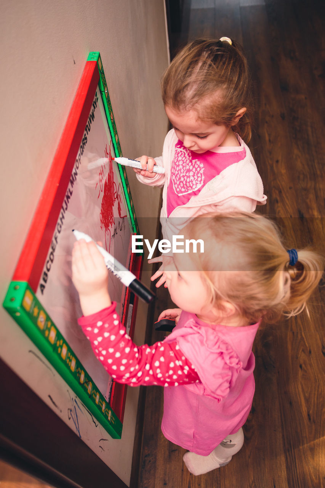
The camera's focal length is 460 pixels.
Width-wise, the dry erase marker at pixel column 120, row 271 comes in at 0.017 m.
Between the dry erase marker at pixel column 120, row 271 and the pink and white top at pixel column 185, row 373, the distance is 0.192 m.
